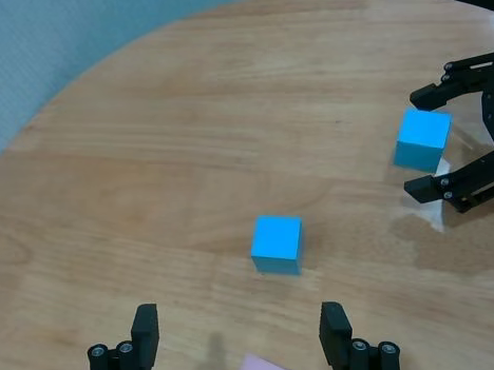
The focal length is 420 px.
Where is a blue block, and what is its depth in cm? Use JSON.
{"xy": [422, 135], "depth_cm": 28.2}
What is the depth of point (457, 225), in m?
0.28
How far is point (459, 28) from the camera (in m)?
0.36
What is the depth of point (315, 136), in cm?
34.4
